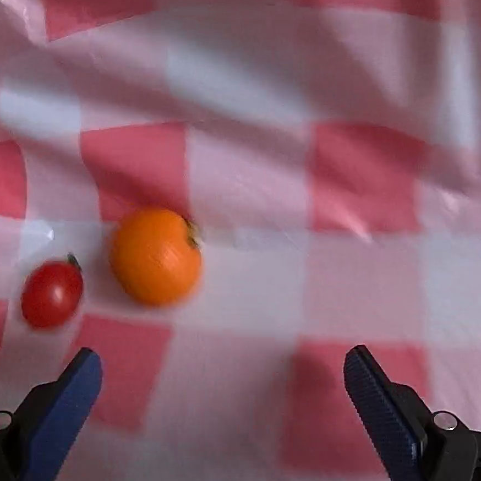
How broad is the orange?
Around 1.5 in.
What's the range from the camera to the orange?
Around 5.4 in.
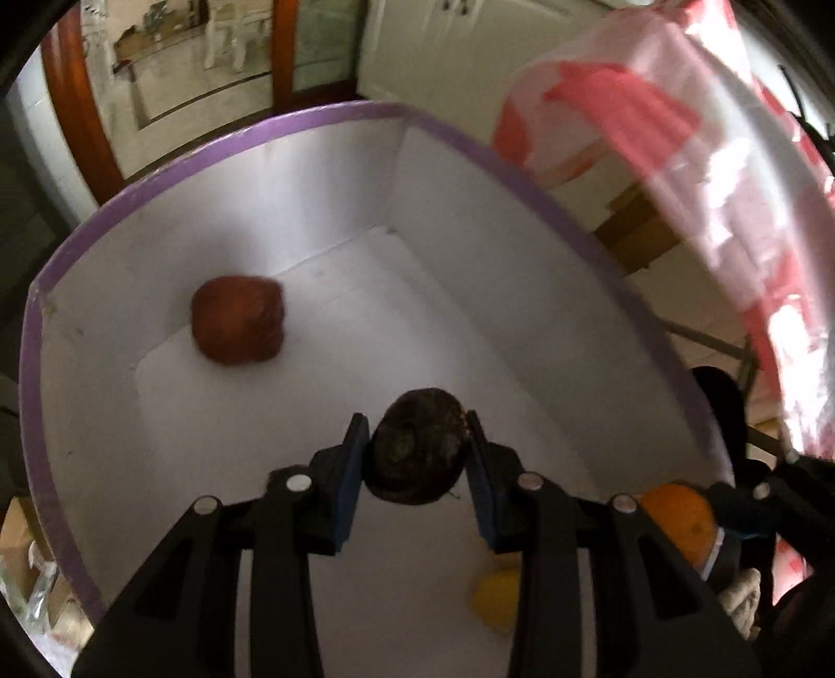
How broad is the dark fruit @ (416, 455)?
Around 1.2 in.
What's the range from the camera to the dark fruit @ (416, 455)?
Around 3.8 in.
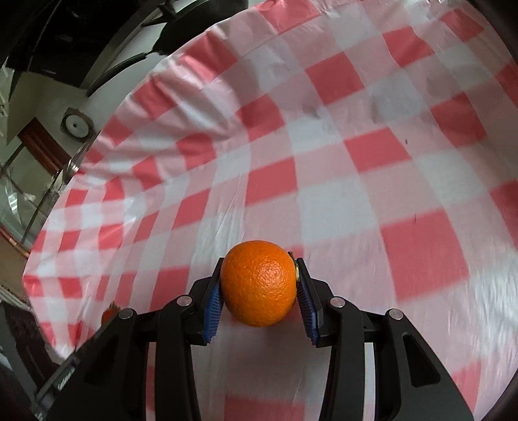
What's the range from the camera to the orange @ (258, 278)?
Around 3.4 in.
